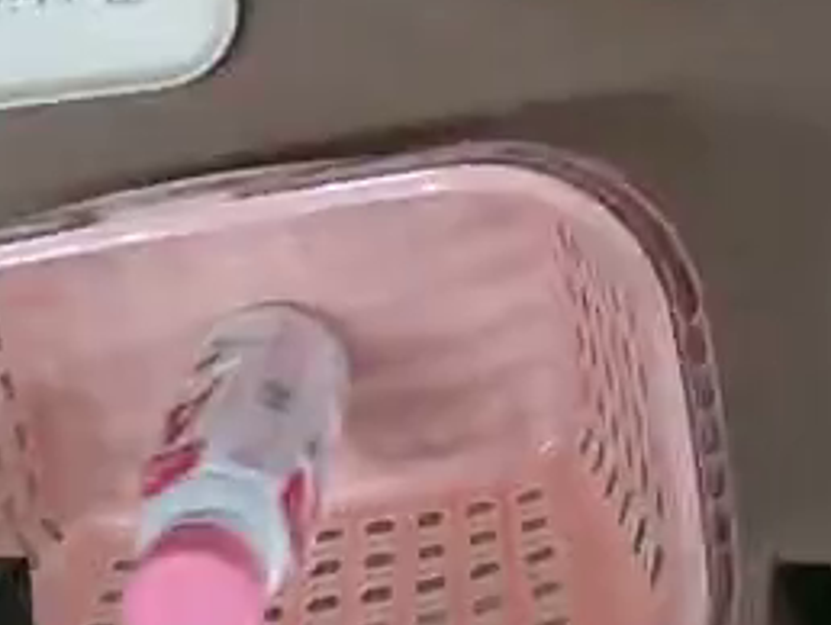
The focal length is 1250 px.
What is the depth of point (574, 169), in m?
0.364
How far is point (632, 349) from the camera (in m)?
0.403
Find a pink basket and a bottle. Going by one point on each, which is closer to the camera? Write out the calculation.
Pink basket: pixel (510, 591), depth ≈ 47.5 cm
Bottle: pixel (230, 481), depth ≈ 38.0 cm
Comparison: 38.0 < 47.5
Closer to the camera: bottle
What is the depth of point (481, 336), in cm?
54.7
